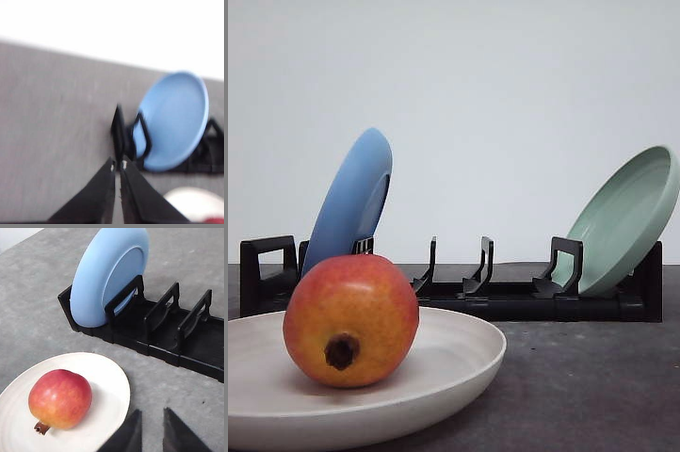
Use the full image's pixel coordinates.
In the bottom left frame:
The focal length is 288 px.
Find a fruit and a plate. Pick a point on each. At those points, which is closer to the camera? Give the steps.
Fruit: at (60, 399), depth ≈ 36.4 cm
Plate: at (95, 382), depth ≈ 45.1 cm
Comparison: 36.4 < 45.1
Closer to the camera: fruit
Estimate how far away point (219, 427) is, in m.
0.375
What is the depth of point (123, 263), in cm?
45.4
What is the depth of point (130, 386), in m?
0.446
